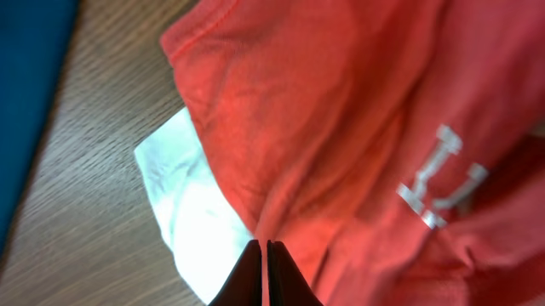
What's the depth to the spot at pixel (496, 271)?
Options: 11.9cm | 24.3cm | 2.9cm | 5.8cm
11.9cm
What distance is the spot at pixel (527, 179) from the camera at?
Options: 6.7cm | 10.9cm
10.9cm
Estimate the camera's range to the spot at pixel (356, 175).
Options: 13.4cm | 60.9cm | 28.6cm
13.4cm
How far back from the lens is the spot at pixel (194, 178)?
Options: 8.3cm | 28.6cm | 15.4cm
15.4cm
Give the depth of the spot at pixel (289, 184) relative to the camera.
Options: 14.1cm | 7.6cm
14.1cm
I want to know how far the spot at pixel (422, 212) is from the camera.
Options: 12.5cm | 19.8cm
12.5cm
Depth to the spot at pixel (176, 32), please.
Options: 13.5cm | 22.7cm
13.5cm
